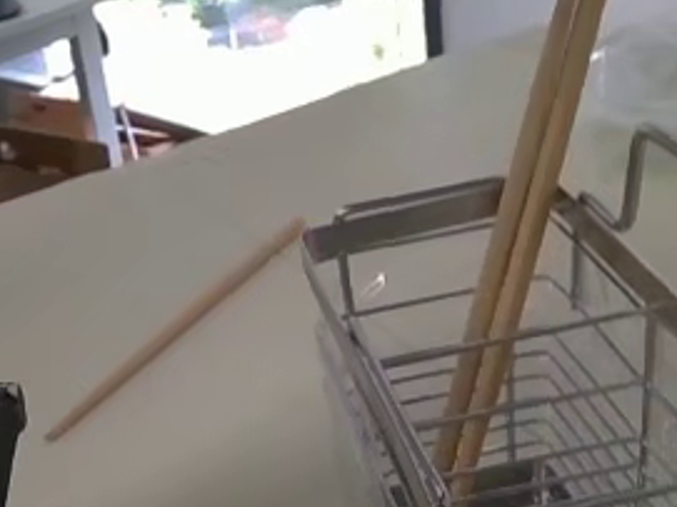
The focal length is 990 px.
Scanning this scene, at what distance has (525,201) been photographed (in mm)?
314

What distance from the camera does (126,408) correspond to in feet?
1.559

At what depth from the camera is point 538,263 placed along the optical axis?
32.5 centimetres

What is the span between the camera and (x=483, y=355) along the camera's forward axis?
31.2 cm

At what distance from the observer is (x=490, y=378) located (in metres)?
0.310

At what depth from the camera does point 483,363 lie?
0.312 meters

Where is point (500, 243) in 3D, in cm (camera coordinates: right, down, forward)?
(4.9, -0.2, 31.4)

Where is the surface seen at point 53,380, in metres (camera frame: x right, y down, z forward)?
(-0.150, 0.067, 0.504)

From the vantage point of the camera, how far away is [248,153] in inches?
29.80

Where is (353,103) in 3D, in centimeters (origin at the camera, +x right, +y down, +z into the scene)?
(1.0, -11.9, 82.0)

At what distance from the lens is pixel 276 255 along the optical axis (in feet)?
1.980

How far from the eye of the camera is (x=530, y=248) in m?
0.312
